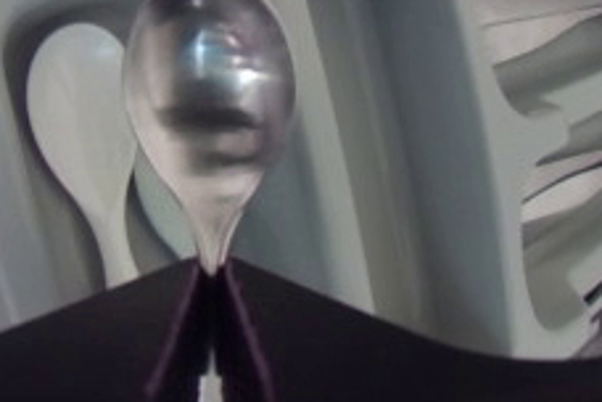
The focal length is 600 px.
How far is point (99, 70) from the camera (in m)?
0.128
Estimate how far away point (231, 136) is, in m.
0.095
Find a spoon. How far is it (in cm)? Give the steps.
Position in the image: (209, 72)
Edges: (143, 152), (291, 76)
Size in the image = sqrt((291 - 143)**2 + (152 - 76)**2) = 166 px
Real size ~ 2.7 cm
Distance from the camera = focal length * real size / size in the image = 600 * 2.7 / 166 = 9.8 cm
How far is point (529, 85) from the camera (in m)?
0.204
